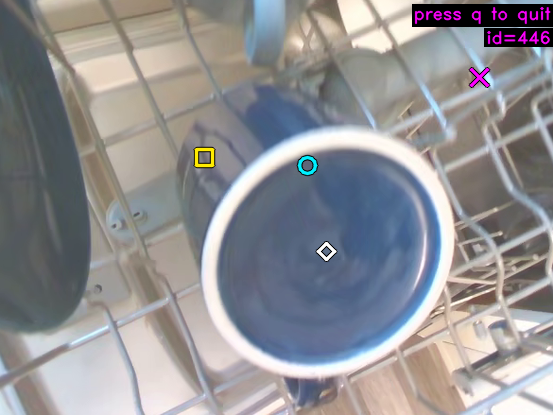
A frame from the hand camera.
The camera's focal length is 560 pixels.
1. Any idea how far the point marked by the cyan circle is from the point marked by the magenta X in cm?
about 18.0cm
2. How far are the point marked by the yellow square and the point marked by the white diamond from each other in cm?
about 6.9cm
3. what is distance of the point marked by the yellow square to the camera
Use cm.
about 22.3cm
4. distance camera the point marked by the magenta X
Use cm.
about 30.7cm
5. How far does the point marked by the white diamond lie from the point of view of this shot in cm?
about 18.4cm
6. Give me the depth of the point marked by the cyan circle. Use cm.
about 16.9cm
